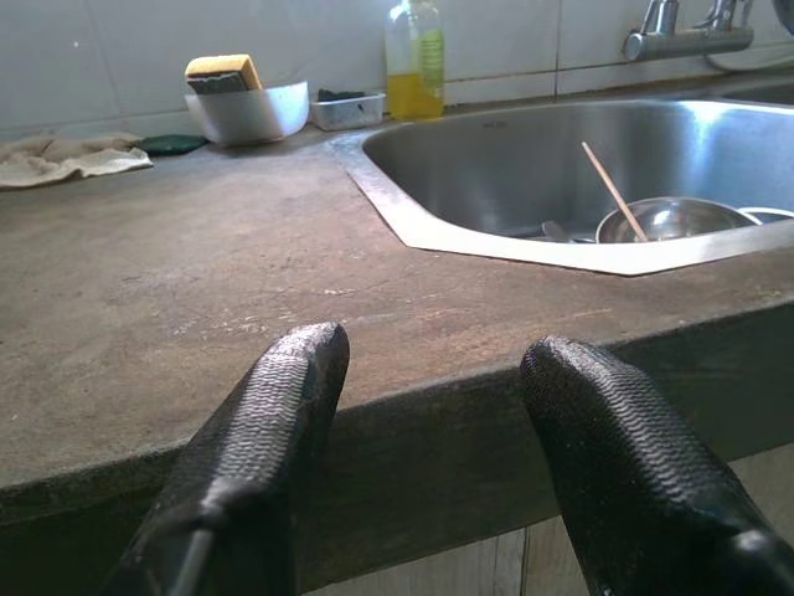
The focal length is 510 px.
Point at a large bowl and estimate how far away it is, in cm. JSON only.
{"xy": [254, 117], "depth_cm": 52.7}
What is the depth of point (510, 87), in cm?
70.1
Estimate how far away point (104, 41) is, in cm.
56.9
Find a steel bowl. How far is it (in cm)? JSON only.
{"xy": [668, 217], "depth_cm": 51.1}
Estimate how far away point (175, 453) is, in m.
0.137
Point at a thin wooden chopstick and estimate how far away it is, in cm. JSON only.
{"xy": [591, 154], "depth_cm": 61.1}
